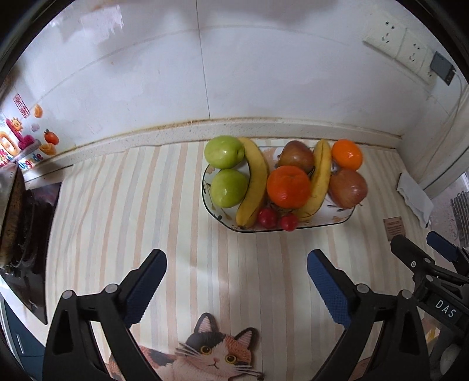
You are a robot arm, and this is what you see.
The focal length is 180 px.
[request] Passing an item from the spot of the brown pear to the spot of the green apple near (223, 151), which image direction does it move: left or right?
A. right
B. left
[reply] B.
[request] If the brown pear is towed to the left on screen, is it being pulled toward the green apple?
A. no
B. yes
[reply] B.
